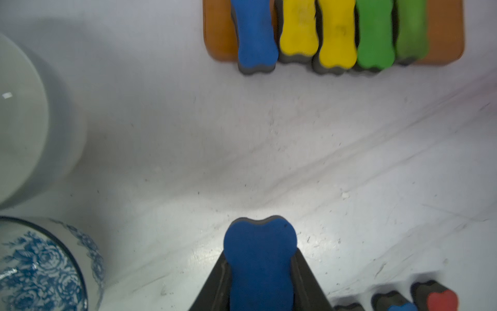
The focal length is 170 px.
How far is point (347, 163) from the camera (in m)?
0.199
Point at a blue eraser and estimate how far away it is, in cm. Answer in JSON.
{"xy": [259, 243], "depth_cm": 8.1}
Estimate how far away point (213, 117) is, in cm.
18.6
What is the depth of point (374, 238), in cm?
20.1
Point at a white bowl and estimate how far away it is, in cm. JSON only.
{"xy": [52, 272], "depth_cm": 11.8}
